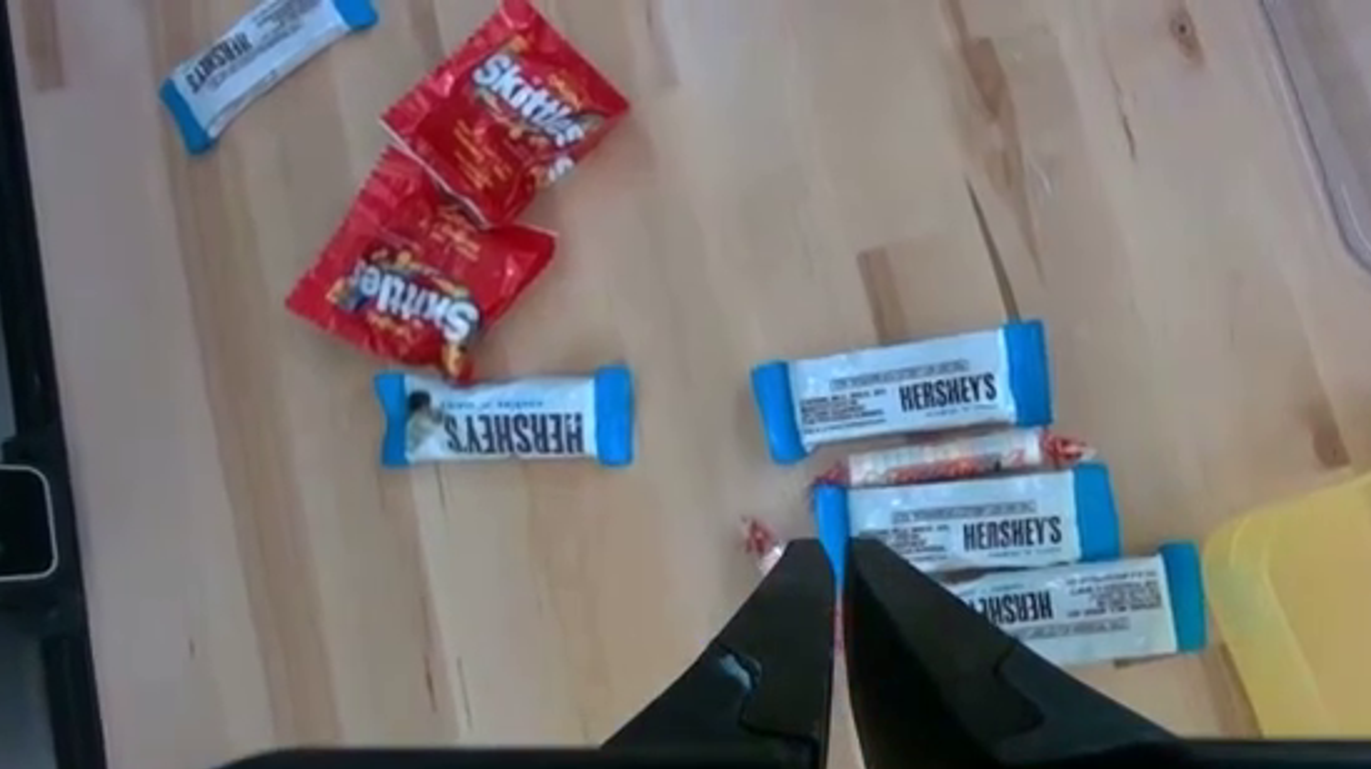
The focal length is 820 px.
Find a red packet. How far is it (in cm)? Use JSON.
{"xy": [510, 113], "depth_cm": 29.7}
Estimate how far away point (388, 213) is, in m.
0.298
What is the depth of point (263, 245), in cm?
31.6
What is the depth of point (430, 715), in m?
0.286
